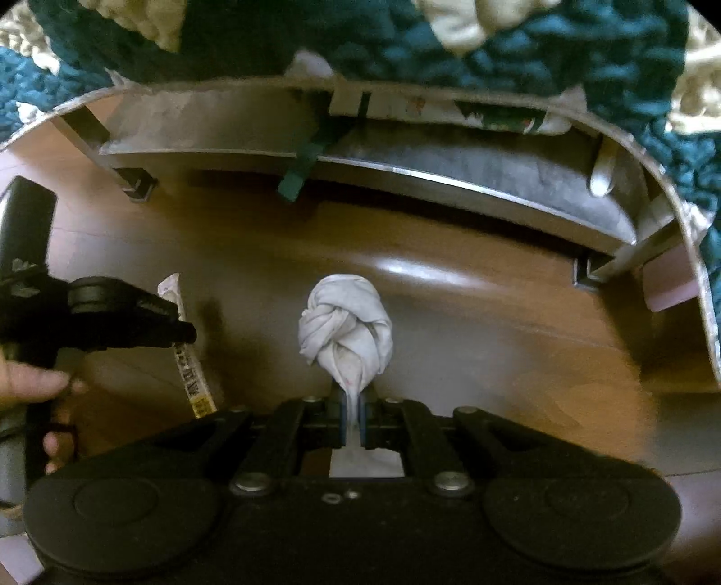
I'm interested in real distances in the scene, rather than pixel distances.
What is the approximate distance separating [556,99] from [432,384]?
10.17 inches

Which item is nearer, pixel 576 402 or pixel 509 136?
pixel 509 136

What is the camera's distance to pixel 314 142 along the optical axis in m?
0.24

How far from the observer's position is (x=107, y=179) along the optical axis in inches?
15.79

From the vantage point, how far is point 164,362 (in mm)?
327

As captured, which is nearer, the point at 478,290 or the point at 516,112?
the point at 516,112

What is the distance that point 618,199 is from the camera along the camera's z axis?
214 mm

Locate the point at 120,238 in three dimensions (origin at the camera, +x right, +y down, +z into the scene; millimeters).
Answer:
(-318, -93, 370)

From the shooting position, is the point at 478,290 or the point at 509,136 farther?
the point at 478,290

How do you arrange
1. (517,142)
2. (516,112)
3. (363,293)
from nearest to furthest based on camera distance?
1. (363,293)
2. (516,112)
3. (517,142)

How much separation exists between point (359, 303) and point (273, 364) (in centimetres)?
21.4

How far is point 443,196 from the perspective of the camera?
25.0cm

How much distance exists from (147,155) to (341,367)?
306 mm

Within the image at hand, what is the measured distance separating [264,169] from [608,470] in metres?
0.30

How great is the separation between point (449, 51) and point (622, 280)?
35.9cm

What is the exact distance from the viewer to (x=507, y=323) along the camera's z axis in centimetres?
31.5

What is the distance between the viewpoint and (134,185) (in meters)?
0.35

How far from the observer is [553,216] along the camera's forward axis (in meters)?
0.23

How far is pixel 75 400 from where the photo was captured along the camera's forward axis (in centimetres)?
32.3

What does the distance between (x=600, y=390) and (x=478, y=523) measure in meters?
0.36

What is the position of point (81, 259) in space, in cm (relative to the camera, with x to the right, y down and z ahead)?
(-40.2, -6.9, 37.0)

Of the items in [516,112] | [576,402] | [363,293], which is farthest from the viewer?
[576,402]

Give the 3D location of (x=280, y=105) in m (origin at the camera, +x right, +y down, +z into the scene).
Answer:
(-0.065, -0.179, 0.256)
